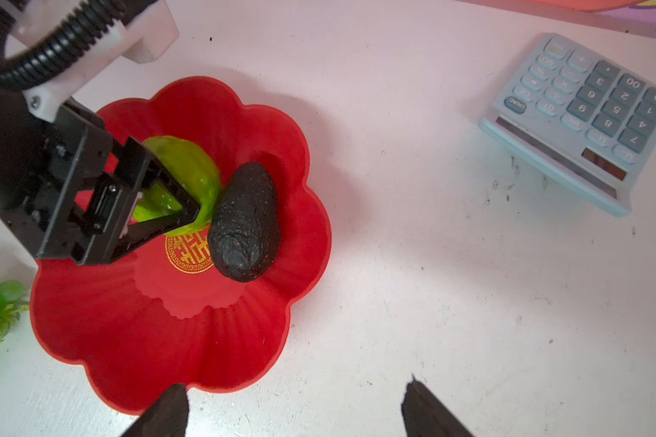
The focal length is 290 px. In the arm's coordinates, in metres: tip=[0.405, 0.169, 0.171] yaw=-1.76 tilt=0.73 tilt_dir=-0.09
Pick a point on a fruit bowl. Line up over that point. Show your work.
Fruit bowl: at (156, 324)
Where the gripper would land: (316, 349)
Gap right in the image ≈ -0.142 m
Gap up in the image ≈ 0.018 m
Image right, in the arm's axes = (cos(yaw), sin(yaw)) = (cos(-1.76), sin(-1.76)) = (-0.188, -0.982)
Image up, in the arm's axes = (-sin(yaw), cos(yaw)) = (0.982, -0.188)
Move = gap right × image right + gap up × image up = -0.142 × (-0.188, -0.982) + 0.018 × (0.982, -0.188) = (0.044, 0.136) m
Goal = tip + move = (0.405, 0.169) + (0.044, 0.136) = (0.449, 0.305) m
Distance to move = √(0.044² + 0.136²) = 0.143 m
Lined up before the move (within 0.02 m)? 0.143 ≥ 0.02, so no
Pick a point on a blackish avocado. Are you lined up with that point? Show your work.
Blackish avocado: at (245, 231)
Where the gripper would land: (316, 349)
Gap right in the image ≈ -0.052 m
Gap up in the image ≈ 0.084 m
Image right, in the arm's axes = (cos(yaw), sin(yaw)) = (cos(-1.76), sin(-1.76)) = (-0.188, -0.982)
Image up, in the arm's axes = (-sin(yaw), cos(yaw)) = (0.982, -0.188)
Move = gap right × image right + gap up × image up = -0.052 × (-0.188, -0.982) + 0.084 × (0.982, -0.188) = (0.092, 0.035) m
Goal = tip + move = (0.405, 0.169) + (0.092, 0.035) = (0.497, 0.204) m
Distance to move = √(0.092² + 0.035²) = 0.098 m
Lined up (within 0.02 m)? 0.098 ≥ 0.02, so no
